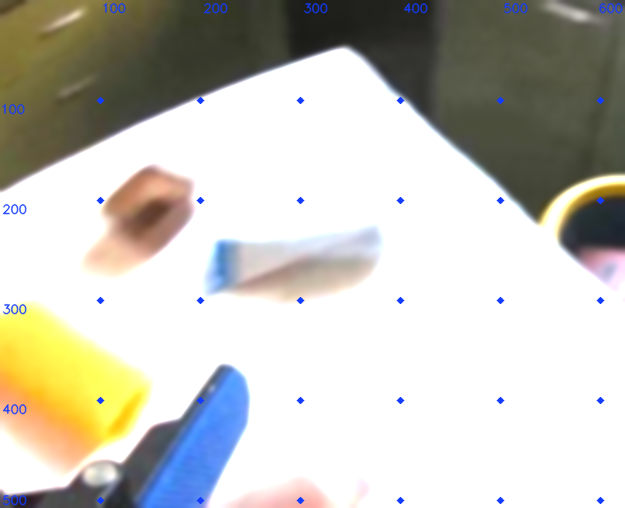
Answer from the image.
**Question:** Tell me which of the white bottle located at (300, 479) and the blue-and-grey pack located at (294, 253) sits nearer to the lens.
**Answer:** Looks like the white bottle.

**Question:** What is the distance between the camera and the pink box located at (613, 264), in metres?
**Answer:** Roughly 0.403 m from the viewpoint.

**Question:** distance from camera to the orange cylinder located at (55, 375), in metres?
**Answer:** 0.261 m.

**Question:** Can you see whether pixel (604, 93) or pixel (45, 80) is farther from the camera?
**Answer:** Pixel (45, 80) is the farther one.

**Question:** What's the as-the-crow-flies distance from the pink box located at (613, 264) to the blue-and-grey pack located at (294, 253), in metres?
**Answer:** Just about 0.311 m.

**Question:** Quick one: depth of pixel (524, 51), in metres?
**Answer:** Approximately 0.772 m.

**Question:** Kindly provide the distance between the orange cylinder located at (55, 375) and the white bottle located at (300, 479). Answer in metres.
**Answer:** roughly 0.168 m

